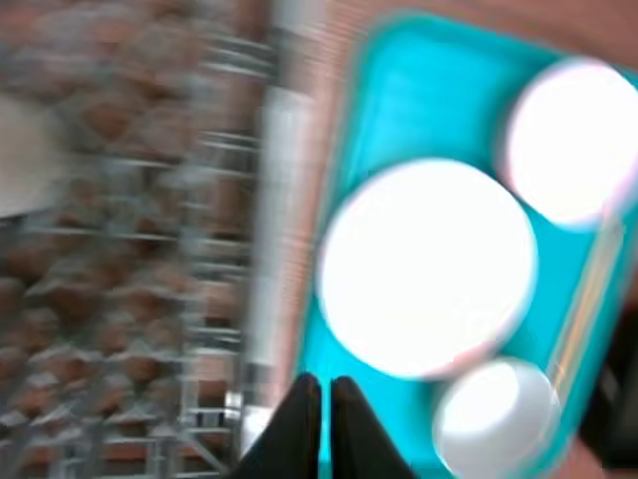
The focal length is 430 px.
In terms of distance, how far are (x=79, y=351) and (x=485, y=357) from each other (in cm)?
35.5

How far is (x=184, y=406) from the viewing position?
13.84 inches

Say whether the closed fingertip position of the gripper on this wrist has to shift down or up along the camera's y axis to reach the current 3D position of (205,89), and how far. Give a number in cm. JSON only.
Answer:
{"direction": "up", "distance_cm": 13.8}

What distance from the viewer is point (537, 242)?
400 millimetres

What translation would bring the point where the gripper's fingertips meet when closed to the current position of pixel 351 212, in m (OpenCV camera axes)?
(0.026, -0.056, 0.253)

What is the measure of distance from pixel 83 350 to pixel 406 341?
264mm

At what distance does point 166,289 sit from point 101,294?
0.151ft

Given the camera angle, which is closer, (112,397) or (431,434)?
(112,397)

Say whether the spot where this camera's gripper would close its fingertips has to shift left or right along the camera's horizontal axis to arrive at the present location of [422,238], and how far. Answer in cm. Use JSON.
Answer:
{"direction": "right", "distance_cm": 8.8}

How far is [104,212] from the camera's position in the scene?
12.09 inches

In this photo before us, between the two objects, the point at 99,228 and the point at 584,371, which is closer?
the point at 99,228

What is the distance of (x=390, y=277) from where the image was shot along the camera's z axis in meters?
0.372

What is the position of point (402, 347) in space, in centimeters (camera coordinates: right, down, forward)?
(7.5, 9.8, 38.8)

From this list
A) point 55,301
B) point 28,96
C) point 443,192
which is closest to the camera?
point 28,96

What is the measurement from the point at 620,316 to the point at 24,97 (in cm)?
55.2

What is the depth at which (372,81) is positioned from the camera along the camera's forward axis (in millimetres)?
335

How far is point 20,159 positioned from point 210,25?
145 millimetres

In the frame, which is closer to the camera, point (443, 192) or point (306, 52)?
point (306, 52)

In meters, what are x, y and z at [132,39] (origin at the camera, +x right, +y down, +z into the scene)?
(-0.126, -0.135, 0.292)

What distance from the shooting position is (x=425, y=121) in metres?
0.351

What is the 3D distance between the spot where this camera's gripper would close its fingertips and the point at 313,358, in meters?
0.290

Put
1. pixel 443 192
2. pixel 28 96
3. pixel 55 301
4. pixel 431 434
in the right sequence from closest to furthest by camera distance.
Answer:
pixel 28 96 → pixel 55 301 → pixel 443 192 → pixel 431 434

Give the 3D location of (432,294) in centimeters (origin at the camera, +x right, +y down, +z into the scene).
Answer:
(10.2, 4.9, 38.4)

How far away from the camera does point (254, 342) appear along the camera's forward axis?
352 millimetres

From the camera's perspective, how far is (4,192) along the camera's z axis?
224 mm

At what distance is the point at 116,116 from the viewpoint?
30.0 centimetres

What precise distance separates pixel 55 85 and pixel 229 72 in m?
0.114
